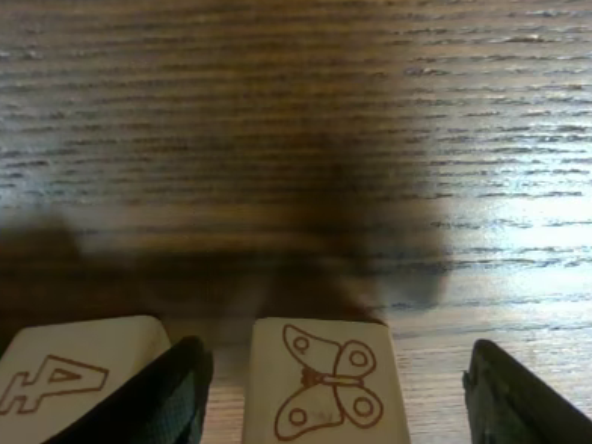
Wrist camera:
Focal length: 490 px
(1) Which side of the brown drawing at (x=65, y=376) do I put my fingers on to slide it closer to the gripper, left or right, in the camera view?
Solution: left
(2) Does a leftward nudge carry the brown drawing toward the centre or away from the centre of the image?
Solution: away from the centre
